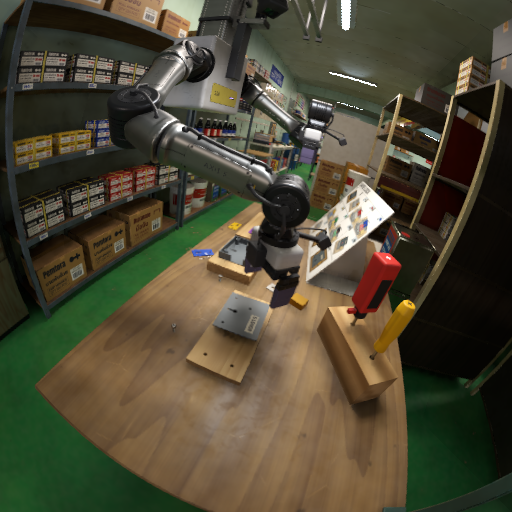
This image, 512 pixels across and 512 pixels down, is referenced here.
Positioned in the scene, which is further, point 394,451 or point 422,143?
point 422,143

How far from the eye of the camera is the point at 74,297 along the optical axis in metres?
1.428

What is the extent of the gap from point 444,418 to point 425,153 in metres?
3.082

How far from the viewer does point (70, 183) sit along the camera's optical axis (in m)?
1.274

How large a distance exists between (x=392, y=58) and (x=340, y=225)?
4228 millimetres

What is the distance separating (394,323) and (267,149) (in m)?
6.809

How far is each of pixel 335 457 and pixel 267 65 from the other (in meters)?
5.799

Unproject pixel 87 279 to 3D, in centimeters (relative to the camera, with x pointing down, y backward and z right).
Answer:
(17.4, -150.7, -124.4)

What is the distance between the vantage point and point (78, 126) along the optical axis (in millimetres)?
1346

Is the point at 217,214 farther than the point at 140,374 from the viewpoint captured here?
Yes

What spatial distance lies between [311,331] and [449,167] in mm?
1731

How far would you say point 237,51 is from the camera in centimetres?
65.8

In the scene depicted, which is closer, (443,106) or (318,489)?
(318,489)

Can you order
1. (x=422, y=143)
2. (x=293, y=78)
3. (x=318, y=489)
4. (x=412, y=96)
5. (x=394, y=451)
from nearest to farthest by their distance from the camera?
1. (x=318, y=489)
2. (x=394, y=451)
3. (x=422, y=143)
4. (x=412, y=96)
5. (x=293, y=78)

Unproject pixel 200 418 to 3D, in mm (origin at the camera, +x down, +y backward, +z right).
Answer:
(239, -299, -82)

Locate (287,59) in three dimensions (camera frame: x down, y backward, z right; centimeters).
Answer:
(-473.5, -454.0, 75.9)

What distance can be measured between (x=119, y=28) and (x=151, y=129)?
1692mm

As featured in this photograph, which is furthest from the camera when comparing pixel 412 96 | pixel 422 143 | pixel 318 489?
pixel 412 96

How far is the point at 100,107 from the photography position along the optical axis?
57.20 inches

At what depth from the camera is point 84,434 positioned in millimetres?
218

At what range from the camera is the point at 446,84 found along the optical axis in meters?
2.578

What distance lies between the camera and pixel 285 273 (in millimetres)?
409

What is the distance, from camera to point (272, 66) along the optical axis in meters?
4.349
